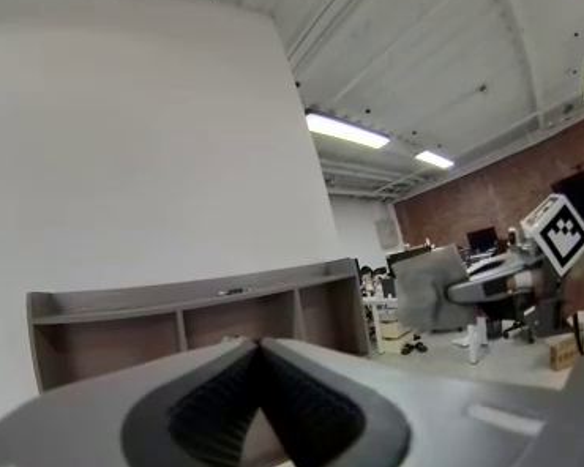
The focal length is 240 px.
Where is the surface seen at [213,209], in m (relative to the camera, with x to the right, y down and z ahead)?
(-0.232, -0.074, 0.680)

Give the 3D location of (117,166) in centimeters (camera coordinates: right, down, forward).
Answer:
(-48.1, -19.1, 53.9)

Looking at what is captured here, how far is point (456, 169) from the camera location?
456.5 cm

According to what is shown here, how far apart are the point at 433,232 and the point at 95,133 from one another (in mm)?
5855

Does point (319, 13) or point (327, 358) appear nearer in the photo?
point (327, 358)

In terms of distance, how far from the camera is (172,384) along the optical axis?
6.4 centimetres

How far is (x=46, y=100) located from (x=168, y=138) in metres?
0.427

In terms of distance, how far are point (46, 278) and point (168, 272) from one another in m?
0.311

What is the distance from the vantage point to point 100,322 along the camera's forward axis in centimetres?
43.7

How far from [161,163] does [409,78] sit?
2520 millimetres

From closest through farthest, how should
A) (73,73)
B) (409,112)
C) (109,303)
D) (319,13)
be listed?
(109,303) < (73,73) < (319,13) < (409,112)

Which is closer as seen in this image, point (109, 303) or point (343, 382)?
point (343, 382)

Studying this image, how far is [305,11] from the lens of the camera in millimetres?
1232

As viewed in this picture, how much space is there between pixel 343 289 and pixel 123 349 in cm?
69.2

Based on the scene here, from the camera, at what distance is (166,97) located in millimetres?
674

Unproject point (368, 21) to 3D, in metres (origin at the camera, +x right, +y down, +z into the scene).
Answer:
(0.615, -1.522, 1.375)

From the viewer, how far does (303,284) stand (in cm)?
64.5

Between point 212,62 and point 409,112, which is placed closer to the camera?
point 212,62

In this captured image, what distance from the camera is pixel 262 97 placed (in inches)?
36.70

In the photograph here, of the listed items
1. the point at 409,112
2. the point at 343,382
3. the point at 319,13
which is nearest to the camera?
the point at 343,382

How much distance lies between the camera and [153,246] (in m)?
0.555

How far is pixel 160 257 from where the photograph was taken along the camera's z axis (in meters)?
0.558

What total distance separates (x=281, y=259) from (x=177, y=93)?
690 millimetres
